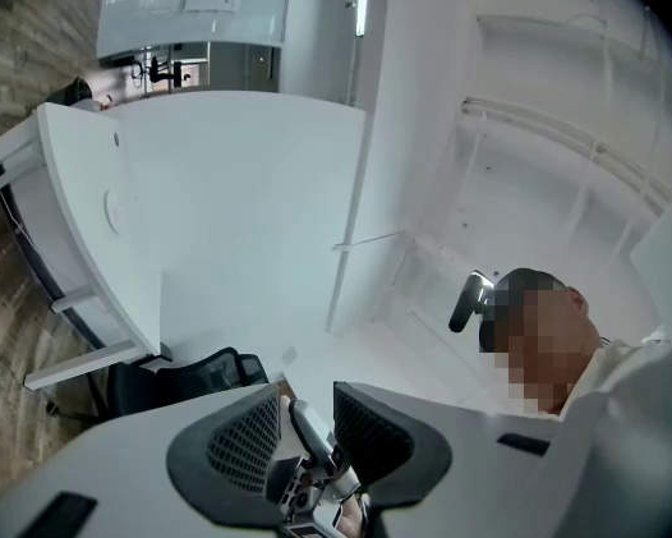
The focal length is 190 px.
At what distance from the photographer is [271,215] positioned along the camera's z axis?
1.157 metres

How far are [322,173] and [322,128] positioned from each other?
28.2cm

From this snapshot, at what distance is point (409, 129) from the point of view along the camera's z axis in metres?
1.402

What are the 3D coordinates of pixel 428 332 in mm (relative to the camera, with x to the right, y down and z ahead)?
(1218, 809, 2339)

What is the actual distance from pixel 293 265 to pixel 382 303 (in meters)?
1.692

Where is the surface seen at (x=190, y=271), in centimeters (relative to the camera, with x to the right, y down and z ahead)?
(-88.0, 0.2, 98.6)

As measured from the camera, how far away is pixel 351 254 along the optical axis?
5.811 feet

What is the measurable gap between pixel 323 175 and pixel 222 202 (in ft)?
2.196

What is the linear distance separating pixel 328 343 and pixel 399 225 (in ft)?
5.416

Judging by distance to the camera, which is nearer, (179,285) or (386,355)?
(179,285)

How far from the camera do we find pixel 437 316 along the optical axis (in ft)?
7.364

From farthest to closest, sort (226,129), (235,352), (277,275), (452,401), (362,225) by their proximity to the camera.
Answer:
1. (452,401)
2. (362,225)
3. (277,275)
4. (235,352)
5. (226,129)

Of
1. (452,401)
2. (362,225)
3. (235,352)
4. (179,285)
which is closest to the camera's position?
(179,285)

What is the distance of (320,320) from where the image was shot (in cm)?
214.0

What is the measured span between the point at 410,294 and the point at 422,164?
1.556 meters

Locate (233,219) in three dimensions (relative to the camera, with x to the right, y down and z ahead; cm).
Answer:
(-59.0, -30.0, 101.5)

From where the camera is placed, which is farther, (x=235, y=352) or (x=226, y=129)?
(x=235, y=352)

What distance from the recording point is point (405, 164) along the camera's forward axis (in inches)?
62.44

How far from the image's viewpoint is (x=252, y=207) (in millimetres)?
1053

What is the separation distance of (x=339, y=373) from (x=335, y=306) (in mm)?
848

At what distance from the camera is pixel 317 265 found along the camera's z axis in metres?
1.650

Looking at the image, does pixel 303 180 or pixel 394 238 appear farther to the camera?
pixel 394 238

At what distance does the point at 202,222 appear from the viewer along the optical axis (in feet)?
2.982
